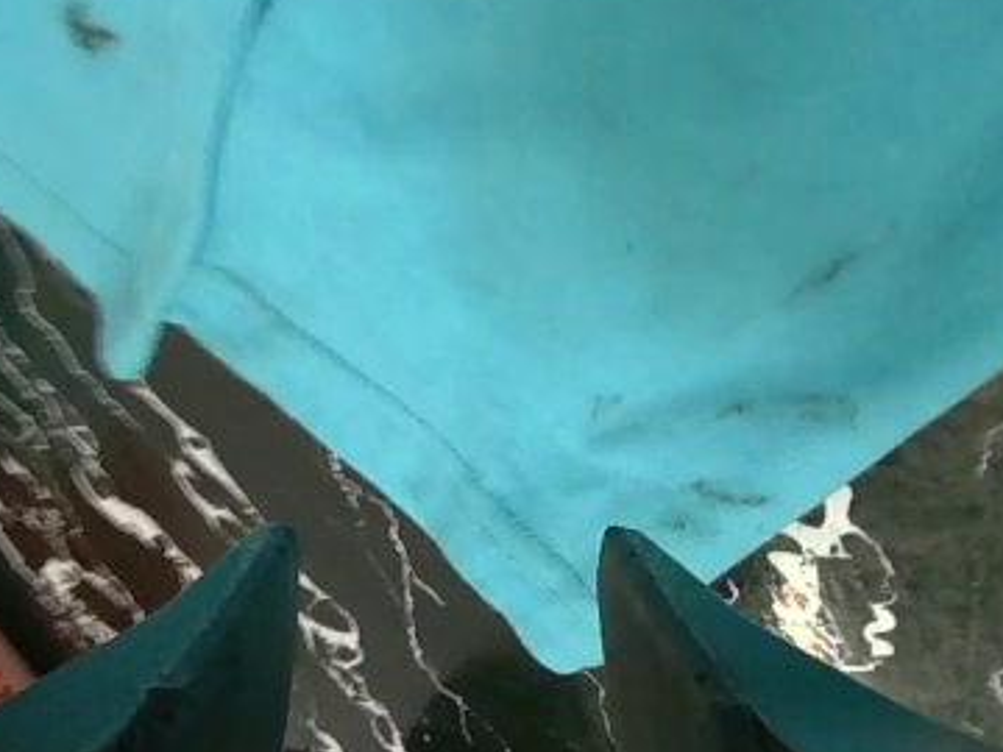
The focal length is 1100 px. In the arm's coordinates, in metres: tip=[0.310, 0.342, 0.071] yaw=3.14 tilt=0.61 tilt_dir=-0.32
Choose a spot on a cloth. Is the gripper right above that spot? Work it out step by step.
Cloth: at (619, 118)
Where the gripper would land: (637, 347)
Error right in the image ≈ -0.006 m
Error up in the image ≈ 0.041 m
Image right, in the arm's axes = (cos(yaw), sin(yaw)) = (cos(3.14), sin(3.14)) = (-1.000, 0.002)
Image up, in the arm's axes = (-sin(yaw), cos(yaw)) = (-0.002, -1.000)
Move = error right * image right + error up * image up = -0.006 * (-1.000, 0.002) + 0.041 * (-0.002, -1.000) = (0.006, -0.041) m
Target = tip + move = (0.310, 0.342) + (0.006, -0.041) = (0.316, 0.301) m
Length of the move = sqrt(0.006^2 + (-0.041)^2) = 0.041 m
Lined up (within 0.02 m)? 0.041 >= 0.02, so no
